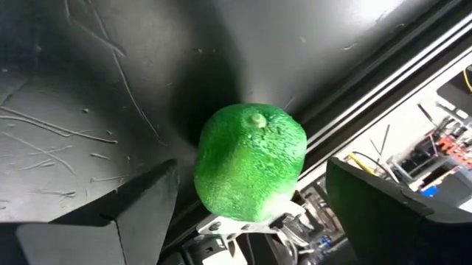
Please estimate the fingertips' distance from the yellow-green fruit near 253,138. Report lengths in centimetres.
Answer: 1.8 centimetres.
